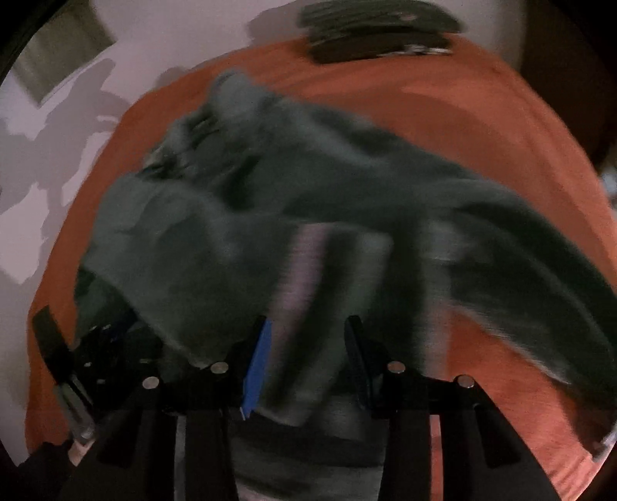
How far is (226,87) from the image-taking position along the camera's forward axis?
0.987ft

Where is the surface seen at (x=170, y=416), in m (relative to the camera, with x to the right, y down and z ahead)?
(-0.042, 0.048, 0.053)

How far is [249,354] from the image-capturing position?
0.082m

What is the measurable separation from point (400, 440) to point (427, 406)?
1.5cm

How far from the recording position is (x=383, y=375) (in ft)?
0.228

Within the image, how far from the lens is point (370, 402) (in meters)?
0.063

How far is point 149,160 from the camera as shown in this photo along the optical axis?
0.332 m

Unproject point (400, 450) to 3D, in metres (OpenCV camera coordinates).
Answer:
(0.023, 0.046, 0.040)

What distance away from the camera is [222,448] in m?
0.041

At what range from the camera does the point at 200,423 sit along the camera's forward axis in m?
0.048

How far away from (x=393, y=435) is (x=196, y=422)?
5.3 centimetres

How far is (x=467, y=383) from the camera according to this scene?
0.059 m

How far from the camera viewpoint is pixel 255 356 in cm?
8.2

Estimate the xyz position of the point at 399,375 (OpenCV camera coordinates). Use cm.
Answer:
(3.1, 3.8, 6.8)
